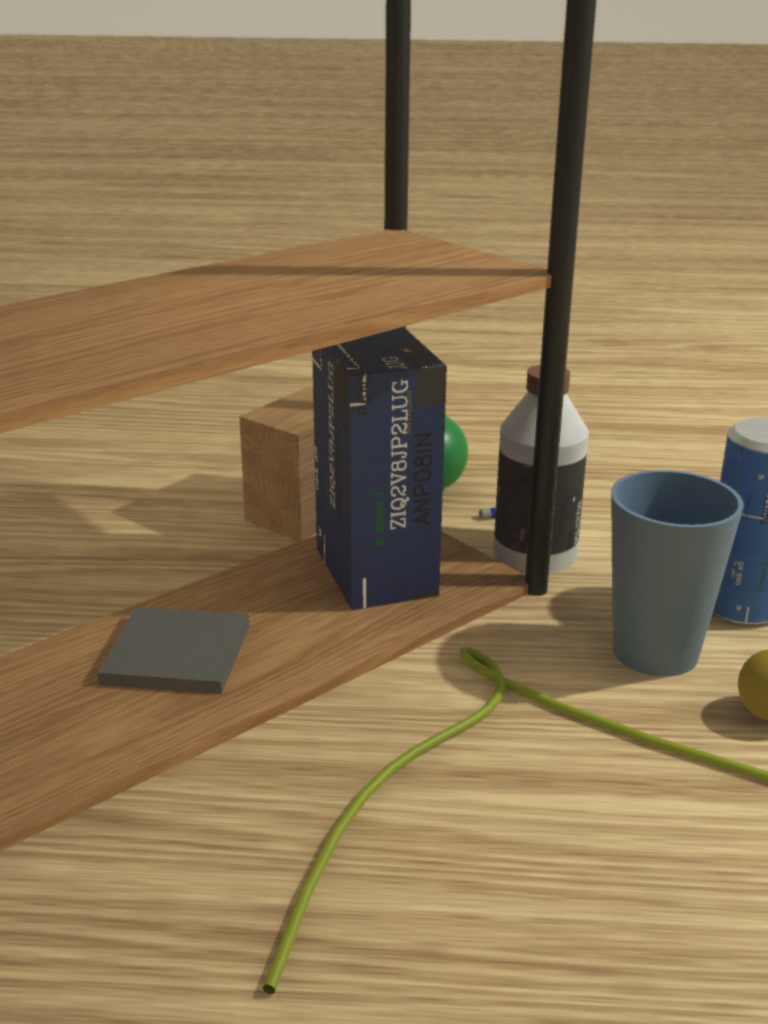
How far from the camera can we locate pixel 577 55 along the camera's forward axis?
65.0cm

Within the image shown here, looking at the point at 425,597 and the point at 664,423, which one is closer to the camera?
the point at 425,597

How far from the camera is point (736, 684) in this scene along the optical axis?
2.360 feet

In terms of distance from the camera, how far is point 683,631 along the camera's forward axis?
2.321ft

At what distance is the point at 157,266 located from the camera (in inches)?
62.53

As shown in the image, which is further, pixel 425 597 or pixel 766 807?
pixel 425 597

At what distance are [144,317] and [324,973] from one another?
1.147ft

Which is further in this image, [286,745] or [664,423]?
[664,423]

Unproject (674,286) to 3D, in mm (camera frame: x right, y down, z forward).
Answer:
(384, -298, 1517)

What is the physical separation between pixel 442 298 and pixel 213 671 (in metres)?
0.26

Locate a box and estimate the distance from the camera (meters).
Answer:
[379,466], 0.736 meters

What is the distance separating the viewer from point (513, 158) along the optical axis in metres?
2.35

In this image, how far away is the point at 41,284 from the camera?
1.50 metres

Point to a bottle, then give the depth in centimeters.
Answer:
(521, 481), 81.3 centimeters

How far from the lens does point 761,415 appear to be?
1117 mm

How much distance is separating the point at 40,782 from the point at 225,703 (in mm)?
116

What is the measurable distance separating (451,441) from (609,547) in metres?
0.15

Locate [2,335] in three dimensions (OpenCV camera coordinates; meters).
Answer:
(-0.199, -0.092, 0.600)

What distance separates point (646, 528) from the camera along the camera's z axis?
67.5 centimetres
